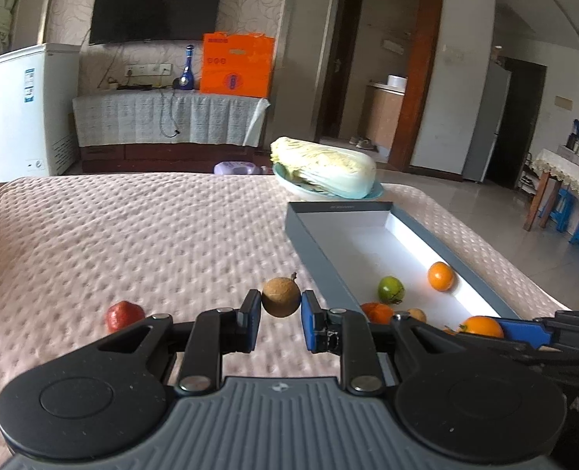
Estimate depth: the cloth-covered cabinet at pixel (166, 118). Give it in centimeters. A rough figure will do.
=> 150 centimetres
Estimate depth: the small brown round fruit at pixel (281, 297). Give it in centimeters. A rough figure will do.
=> 14 centimetres
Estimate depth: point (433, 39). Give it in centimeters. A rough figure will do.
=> 191 centimetres
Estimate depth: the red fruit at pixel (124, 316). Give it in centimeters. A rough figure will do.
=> 19 centimetres
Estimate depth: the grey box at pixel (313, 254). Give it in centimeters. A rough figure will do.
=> 30 centimetres
